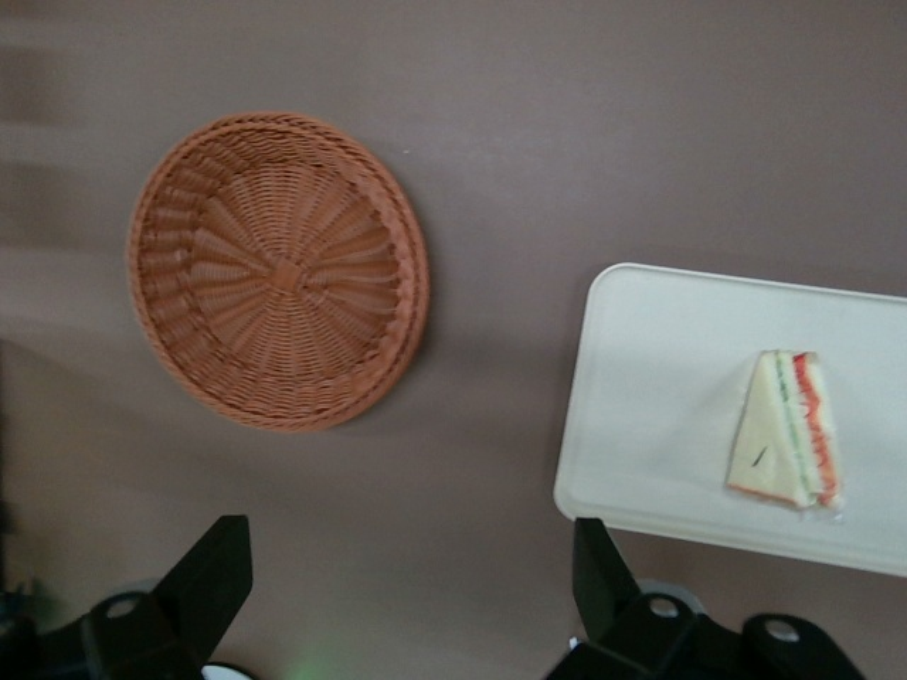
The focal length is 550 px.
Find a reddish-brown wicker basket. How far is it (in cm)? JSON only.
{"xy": [278, 262], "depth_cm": 54.0}
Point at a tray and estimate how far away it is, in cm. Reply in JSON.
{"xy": [672, 343], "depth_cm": 52.0}
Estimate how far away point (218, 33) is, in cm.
51.6
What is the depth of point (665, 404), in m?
0.533
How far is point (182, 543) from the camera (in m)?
0.641
